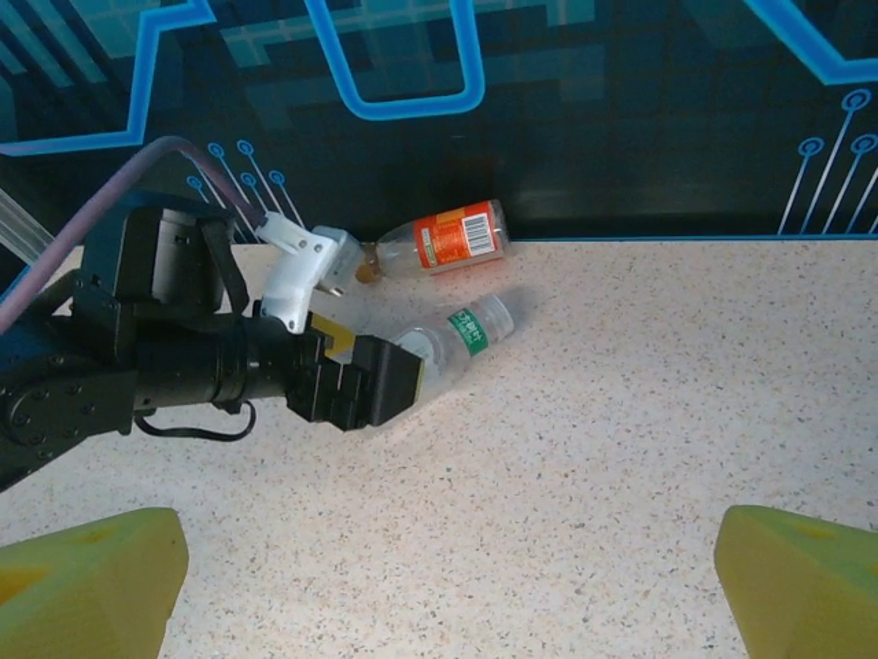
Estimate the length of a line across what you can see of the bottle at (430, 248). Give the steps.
Actual size ≈ 5.3 cm
Endpoints: (423, 219), (437, 272)
Size in the image = √((437 − 423)² + (272 − 219)²) = 55 px
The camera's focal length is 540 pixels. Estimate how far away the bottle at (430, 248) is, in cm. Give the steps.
Depth = focal length × actual size / size in the image = 540 × 5.3 / 55 = 52.0 cm
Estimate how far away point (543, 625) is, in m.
0.35
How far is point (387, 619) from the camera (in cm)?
37.6
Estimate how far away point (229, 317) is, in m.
0.32
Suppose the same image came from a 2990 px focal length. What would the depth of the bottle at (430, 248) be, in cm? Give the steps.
Depth = focal length × actual size / size in the image = 2990 × 5.3 / 55 = 288.1 cm
